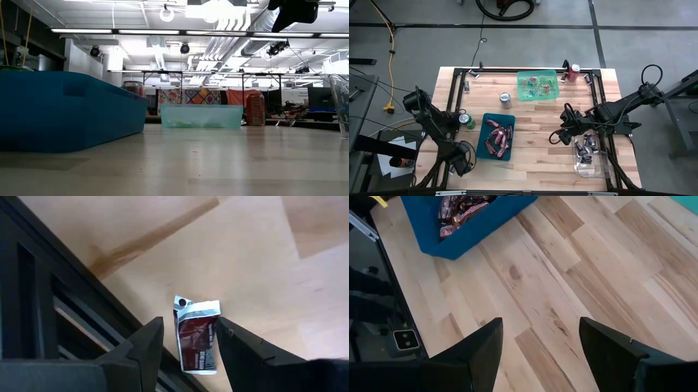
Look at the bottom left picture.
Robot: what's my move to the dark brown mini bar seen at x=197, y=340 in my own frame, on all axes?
5 mm right, 14 mm down and 5 mm forward in the hand's frame.
